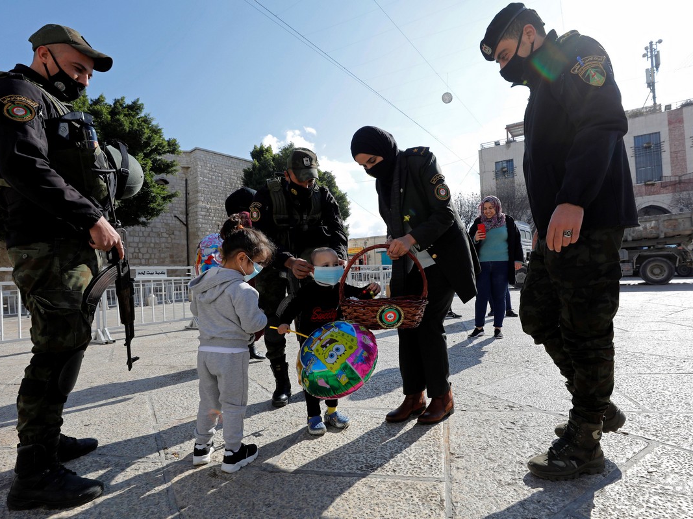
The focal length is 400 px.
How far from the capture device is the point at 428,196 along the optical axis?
250cm

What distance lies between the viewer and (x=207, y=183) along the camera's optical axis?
2696cm

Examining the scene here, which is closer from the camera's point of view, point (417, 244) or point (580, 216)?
point (580, 216)

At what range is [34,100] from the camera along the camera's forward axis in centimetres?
175

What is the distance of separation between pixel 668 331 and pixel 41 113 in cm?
618

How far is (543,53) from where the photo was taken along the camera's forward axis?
6.28ft

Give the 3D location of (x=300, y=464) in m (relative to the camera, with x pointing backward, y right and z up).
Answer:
(-1.91, -0.22, -0.98)

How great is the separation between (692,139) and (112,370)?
43.5 meters

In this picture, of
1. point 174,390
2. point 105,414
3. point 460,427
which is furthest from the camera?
point 174,390

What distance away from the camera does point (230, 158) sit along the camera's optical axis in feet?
93.2

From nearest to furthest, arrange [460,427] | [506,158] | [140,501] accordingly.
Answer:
1. [140,501]
2. [460,427]
3. [506,158]

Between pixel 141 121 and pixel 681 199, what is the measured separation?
37271 millimetres

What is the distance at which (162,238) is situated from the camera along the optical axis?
25026 mm

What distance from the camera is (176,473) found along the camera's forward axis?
1.87m

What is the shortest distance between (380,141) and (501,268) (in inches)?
135

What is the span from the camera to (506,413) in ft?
7.95

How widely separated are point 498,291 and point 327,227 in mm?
3057

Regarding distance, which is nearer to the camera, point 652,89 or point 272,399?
point 272,399

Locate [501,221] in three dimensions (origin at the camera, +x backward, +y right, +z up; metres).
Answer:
(-5.42, 2.09, 0.51)

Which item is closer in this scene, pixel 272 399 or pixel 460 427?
pixel 460 427

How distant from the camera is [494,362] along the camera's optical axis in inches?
148

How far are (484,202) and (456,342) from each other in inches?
78.8

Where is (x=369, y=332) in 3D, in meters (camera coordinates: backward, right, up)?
(-2.11, 0.12, -0.39)
